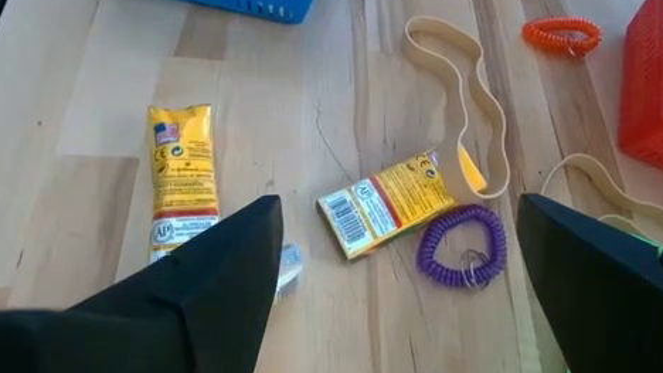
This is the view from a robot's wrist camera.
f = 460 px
Query: To slip past the yellow crayon pack without contact, should the gripper travel along the left or right part of the frame?
Result: right
Query: Imagine arms parked at each side of the frame. Which arm, right or left, would need to stretch less to reach the yellow crayon pack?
Result: left
